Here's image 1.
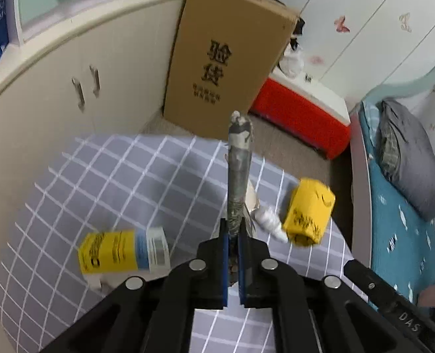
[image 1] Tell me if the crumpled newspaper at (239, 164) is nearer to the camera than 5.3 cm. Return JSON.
{"estimate": false}
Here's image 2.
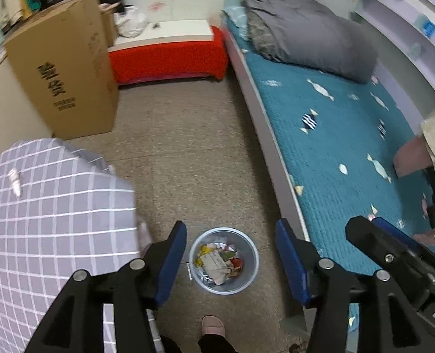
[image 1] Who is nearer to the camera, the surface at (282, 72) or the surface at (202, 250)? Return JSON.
{"estimate": "surface at (202, 250)"}
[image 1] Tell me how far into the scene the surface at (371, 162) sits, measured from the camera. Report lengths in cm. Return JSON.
{"estimate_cm": 96.8}
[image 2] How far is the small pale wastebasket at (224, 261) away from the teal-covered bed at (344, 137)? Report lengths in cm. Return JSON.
{"estimate_cm": 75.6}
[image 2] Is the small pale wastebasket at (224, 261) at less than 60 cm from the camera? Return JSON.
{"estimate": false}
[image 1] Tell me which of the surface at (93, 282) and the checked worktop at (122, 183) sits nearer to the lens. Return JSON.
{"estimate": "surface at (93, 282)"}
